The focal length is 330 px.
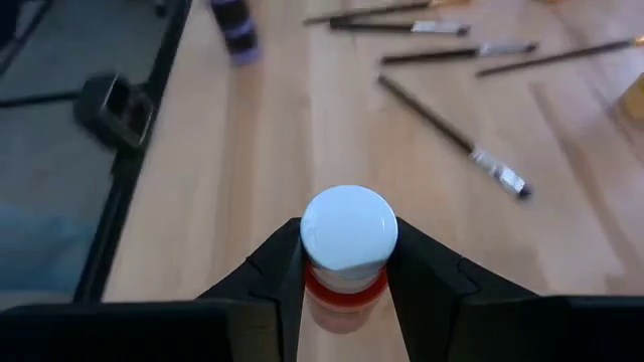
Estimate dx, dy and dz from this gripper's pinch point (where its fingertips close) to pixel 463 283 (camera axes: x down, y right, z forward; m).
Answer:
(0.002, 0.018, -0.044)

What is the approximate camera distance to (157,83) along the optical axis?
1.035 feet

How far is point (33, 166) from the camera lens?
143.5cm

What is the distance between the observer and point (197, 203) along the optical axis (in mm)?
241

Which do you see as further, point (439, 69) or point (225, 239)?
point (439, 69)

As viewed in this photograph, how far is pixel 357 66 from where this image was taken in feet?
0.97

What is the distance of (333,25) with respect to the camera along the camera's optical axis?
330 millimetres

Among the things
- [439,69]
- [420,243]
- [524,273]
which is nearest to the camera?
[420,243]

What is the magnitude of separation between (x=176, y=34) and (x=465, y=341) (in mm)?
398

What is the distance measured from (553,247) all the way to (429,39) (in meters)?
0.21

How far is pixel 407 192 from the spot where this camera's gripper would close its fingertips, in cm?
12.8

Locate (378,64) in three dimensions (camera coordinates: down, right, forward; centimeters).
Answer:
(-10.5, 5.3, 29.6)

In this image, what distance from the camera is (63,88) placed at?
5.516ft

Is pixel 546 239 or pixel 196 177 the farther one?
pixel 196 177

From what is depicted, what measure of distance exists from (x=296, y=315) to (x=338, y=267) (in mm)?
16

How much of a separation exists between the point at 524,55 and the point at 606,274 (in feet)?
0.62

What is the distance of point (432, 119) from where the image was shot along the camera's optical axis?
0.26 meters

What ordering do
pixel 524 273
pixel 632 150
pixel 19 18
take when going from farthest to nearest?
pixel 19 18
pixel 632 150
pixel 524 273

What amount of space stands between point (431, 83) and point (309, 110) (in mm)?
106

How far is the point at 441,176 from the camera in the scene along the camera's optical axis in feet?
0.75

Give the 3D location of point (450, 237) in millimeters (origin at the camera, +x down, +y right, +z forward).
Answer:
(37, 83, 207)

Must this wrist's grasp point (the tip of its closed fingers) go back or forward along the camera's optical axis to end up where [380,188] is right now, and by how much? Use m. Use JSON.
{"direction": "forward", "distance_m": 0.121}

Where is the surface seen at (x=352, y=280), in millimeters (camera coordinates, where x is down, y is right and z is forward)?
(27, 9, 90)

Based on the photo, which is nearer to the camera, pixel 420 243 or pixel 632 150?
pixel 420 243

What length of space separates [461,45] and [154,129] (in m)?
0.29

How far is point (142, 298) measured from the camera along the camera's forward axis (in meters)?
0.21

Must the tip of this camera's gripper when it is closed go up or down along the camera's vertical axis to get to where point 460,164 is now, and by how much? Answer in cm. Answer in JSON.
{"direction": "up", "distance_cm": 3.0}
